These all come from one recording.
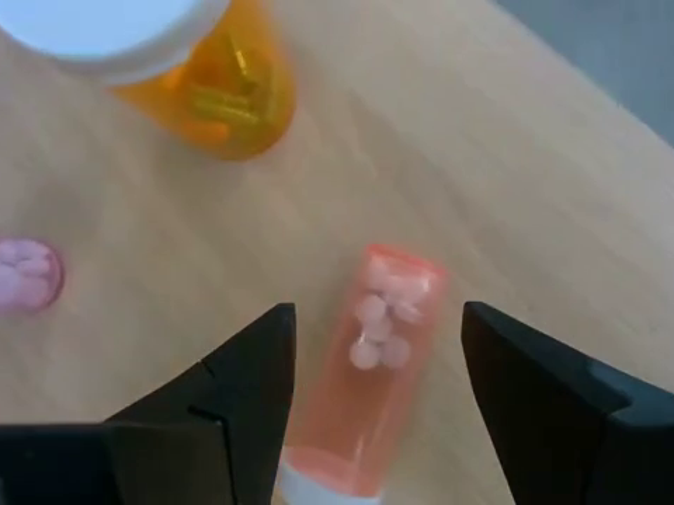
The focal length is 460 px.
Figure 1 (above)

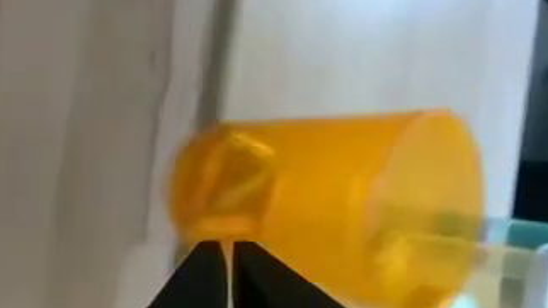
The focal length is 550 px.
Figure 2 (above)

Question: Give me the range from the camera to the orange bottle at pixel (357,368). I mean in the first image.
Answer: 5.0 inches

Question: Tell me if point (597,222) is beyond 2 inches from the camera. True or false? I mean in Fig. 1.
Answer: true

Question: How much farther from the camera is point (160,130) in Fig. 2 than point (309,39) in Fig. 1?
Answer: 7.0 inches

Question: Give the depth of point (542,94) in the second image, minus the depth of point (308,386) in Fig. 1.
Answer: 107.2 inches

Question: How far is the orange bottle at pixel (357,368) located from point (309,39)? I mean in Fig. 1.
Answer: 3.9 inches

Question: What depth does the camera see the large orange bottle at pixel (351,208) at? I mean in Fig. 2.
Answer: 5.2 inches

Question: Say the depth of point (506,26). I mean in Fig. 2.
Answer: 11.4 inches

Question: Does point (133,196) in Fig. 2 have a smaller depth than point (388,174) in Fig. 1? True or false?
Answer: false

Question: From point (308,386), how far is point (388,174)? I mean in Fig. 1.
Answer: 2.5 inches

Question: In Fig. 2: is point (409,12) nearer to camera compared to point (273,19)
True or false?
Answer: false

